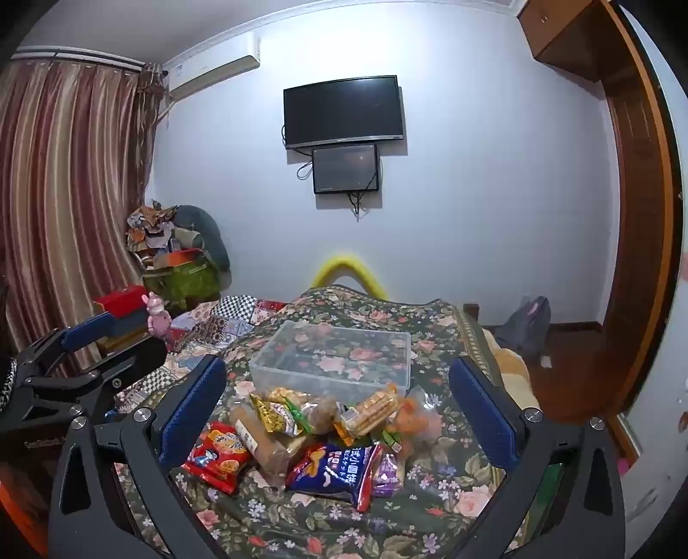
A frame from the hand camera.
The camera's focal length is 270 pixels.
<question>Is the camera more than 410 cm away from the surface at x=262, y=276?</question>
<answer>no</answer>
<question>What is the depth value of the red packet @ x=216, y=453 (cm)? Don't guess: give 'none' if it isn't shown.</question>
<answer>27.6 cm</answer>
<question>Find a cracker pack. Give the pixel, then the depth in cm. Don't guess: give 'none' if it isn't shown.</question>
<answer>x=371, y=408, 30.8 cm</answer>
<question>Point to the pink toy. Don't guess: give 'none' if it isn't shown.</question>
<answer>x=157, y=318</answer>
